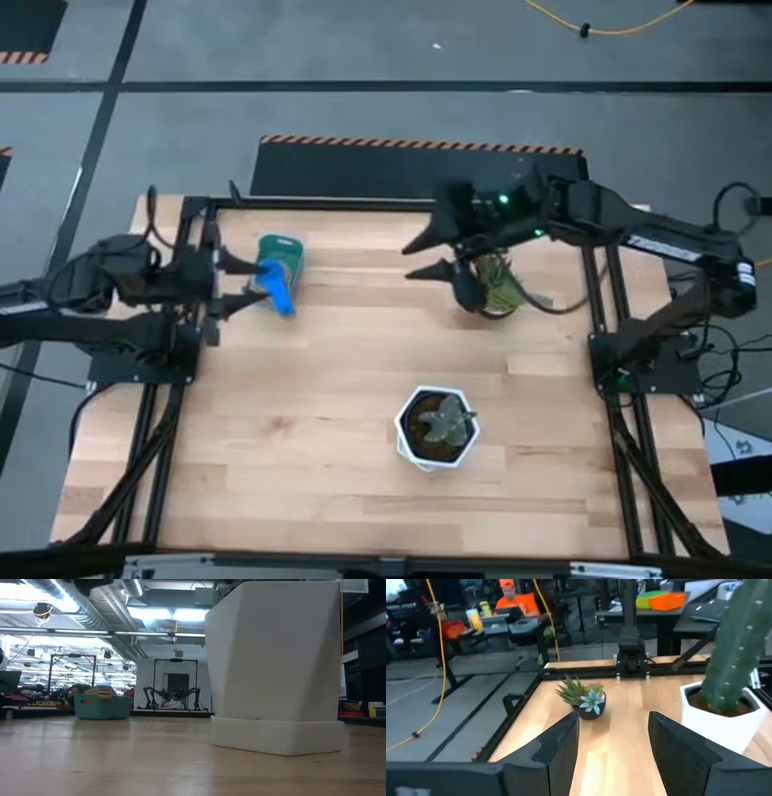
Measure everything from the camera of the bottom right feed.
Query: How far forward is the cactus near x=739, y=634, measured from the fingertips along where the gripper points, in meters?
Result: Roughly 0.233 m.
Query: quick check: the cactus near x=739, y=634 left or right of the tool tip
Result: Right, no doubt.
